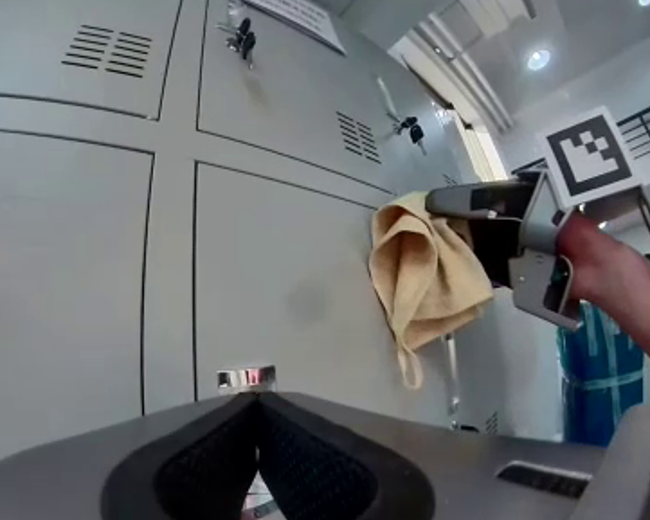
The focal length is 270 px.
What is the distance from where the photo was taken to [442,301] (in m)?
0.258

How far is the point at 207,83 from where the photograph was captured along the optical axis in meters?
0.201

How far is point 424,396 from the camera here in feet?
0.959

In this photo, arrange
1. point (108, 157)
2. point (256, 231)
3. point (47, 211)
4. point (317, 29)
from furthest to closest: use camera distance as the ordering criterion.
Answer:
1. point (317, 29)
2. point (256, 231)
3. point (108, 157)
4. point (47, 211)

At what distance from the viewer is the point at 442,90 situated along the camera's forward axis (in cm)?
463.8

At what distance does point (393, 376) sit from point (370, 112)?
356 mm

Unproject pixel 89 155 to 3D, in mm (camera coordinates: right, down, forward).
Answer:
(-143, -68, 121)

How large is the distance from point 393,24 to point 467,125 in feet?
17.547

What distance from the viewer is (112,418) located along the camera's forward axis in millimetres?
101

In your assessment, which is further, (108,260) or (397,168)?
(397,168)

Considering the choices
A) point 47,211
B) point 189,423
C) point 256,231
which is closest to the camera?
point 189,423

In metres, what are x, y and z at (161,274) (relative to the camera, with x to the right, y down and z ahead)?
(-0.095, 0.009, 0.139)

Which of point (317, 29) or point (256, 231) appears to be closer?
point (256, 231)

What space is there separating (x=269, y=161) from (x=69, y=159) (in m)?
0.154

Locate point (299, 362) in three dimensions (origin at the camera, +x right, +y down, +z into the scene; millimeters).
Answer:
(-16, 75, 192)

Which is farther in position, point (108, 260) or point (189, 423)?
point (108, 260)

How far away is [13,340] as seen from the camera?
0.075m

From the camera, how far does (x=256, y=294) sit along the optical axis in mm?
181

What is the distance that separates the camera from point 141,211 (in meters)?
0.139

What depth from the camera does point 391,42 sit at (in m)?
1.342

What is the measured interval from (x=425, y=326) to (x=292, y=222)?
176 millimetres

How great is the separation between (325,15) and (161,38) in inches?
15.64

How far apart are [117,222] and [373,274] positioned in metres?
0.225
